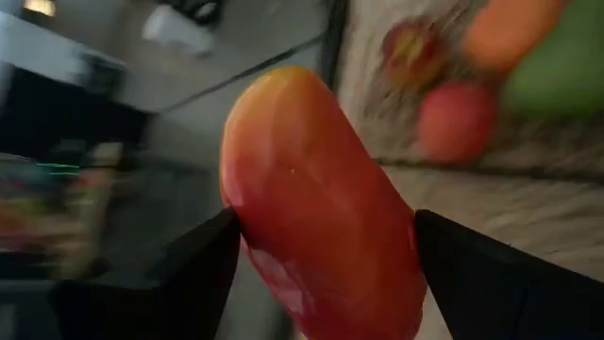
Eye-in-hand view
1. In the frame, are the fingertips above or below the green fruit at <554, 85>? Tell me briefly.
The fingertips appear below the green fruit at <554, 85> in the frame.
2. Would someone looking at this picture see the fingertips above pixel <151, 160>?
No.
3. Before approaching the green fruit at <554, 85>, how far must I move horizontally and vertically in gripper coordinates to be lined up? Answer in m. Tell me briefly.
Move 0.176 metres to the right and 0.040 metres up.
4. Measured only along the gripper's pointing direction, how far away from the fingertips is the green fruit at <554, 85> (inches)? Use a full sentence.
Along the tool axis, the green fruit at <554, 85> sits beyond the tool tip by 5.4 inches.
